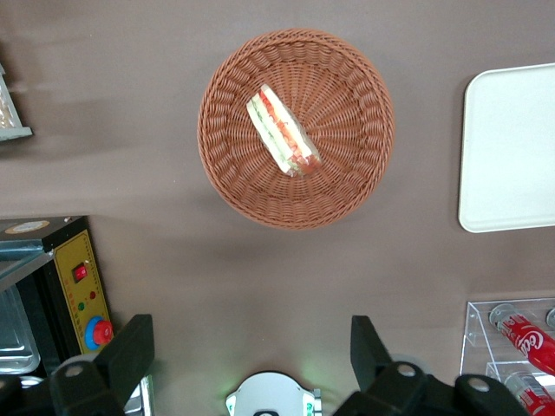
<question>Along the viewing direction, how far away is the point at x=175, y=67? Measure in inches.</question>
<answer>20.8</answer>
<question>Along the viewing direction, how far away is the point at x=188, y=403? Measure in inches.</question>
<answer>28.7</answer>
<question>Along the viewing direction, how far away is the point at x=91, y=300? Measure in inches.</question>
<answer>23.5</answer>
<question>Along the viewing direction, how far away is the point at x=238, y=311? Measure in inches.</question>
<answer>25.8</answer>
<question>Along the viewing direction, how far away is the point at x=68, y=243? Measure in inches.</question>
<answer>21.4</answer>
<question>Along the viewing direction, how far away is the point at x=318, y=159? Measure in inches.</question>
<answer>17.8</answer>
